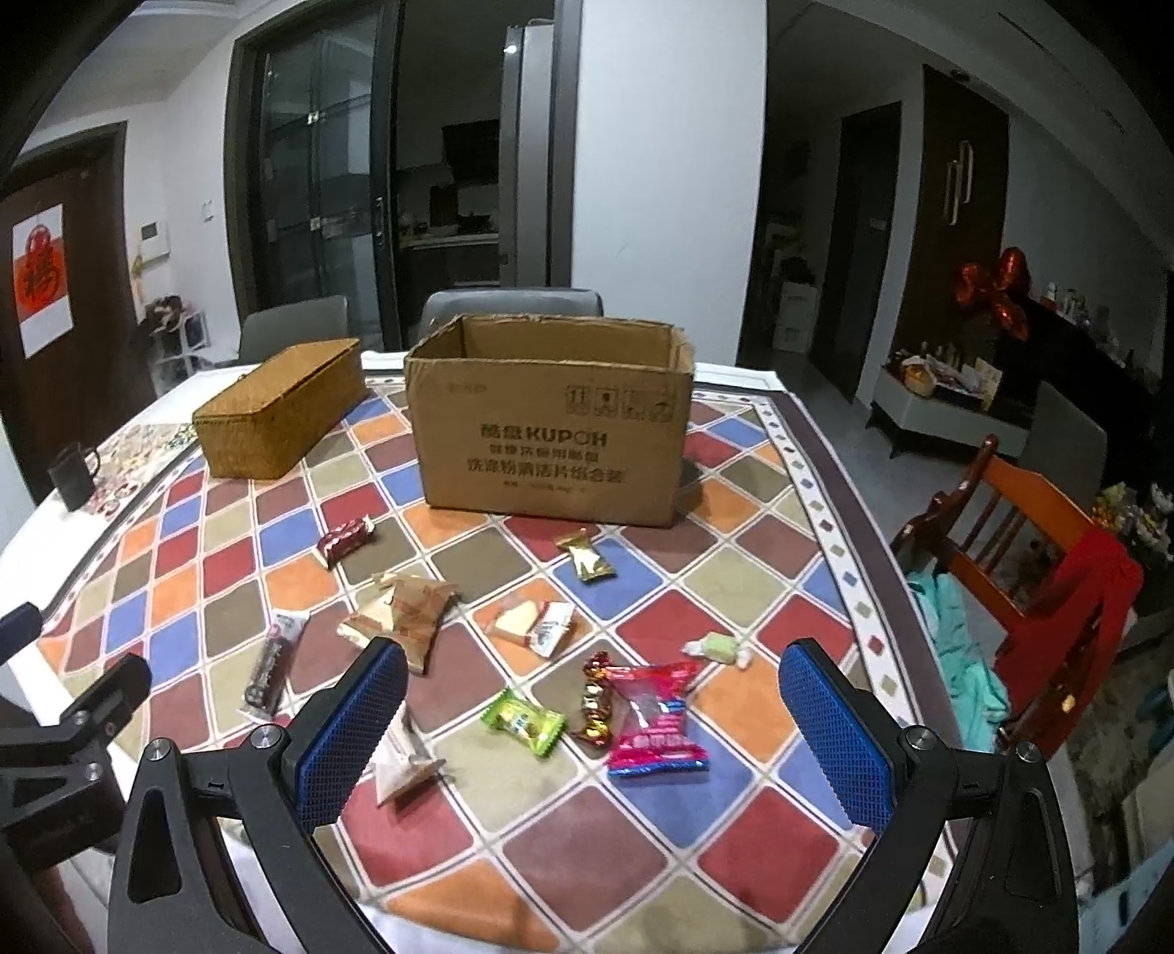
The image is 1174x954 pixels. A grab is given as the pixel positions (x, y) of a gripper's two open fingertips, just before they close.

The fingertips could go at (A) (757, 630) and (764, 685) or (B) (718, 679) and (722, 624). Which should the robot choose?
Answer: B

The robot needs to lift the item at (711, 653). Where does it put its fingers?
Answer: [[714, 673], [721, 629]]

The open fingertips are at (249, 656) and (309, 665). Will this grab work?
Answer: Yes

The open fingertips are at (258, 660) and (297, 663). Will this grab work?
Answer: Yes

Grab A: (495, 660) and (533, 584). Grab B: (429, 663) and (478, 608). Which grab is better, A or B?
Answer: A

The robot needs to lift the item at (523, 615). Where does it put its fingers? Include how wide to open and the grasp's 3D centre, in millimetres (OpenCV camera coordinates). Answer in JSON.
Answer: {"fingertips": [[510, 655], [548, 597]], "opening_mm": 59, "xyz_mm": [-46, 86, 317]}

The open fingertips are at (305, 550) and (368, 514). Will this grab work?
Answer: No

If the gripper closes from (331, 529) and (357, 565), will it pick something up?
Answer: Yes

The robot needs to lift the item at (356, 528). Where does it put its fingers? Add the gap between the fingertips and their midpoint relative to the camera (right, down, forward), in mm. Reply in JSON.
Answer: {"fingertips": [[314, 564], [380, 527]], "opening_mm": 74, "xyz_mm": [-225, 37, 369]}

